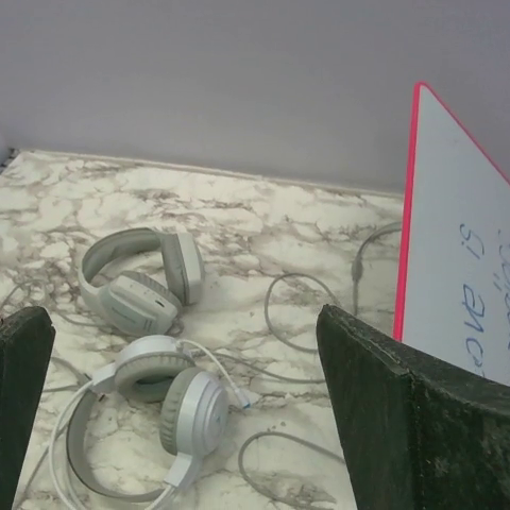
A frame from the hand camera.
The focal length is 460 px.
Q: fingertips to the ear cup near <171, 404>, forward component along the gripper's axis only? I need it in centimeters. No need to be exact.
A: Looks like 12 cm.
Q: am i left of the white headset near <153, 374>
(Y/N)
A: N
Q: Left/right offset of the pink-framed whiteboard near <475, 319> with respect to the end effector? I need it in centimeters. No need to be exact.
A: 27 cm right, roughly.
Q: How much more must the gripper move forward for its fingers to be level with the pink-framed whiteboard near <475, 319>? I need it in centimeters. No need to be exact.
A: Something like 15 cm.
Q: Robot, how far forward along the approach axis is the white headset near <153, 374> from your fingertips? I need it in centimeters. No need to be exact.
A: Approximately 16 cm.
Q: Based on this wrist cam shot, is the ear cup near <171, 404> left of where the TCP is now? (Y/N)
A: Y
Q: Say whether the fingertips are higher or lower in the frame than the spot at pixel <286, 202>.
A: The fingertips are lower in the frame.
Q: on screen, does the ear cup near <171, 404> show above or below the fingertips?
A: The ear cup near <171, 404> appears below the fingertips in the image.
